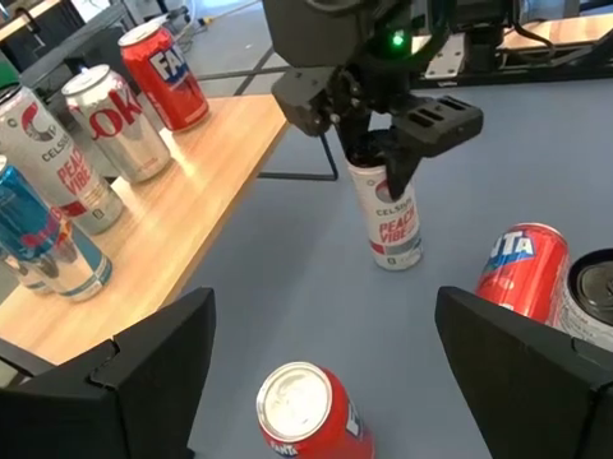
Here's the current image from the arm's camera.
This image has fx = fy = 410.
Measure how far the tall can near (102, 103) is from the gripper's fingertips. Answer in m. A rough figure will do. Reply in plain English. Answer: Approximately 0.37 m.
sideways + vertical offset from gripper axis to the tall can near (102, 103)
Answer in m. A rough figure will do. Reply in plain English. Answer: You'd move 0.19 m to the left and 0.04 m up.
